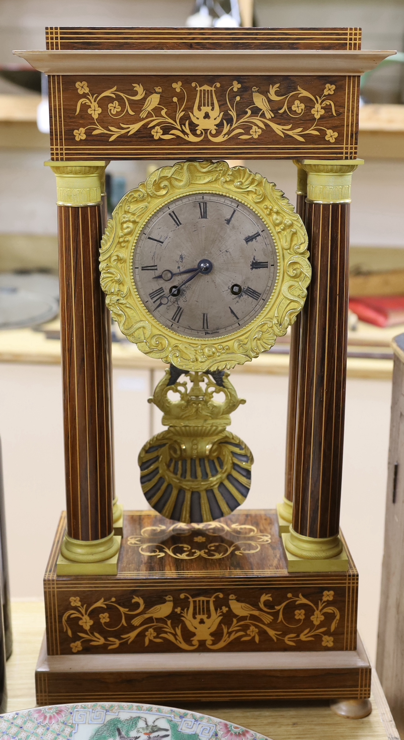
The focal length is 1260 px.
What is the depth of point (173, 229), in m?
0.805
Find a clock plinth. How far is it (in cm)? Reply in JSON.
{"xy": [202, 618], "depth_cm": 84.6}
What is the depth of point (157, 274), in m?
0.810
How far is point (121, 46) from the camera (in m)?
0.766
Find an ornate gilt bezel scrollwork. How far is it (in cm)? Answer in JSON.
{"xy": [126, 245], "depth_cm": 80.3}
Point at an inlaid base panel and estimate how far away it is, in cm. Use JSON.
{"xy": [204, 676], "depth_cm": 83.7}
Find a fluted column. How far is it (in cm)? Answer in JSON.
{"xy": [84, 372], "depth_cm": 81.7}
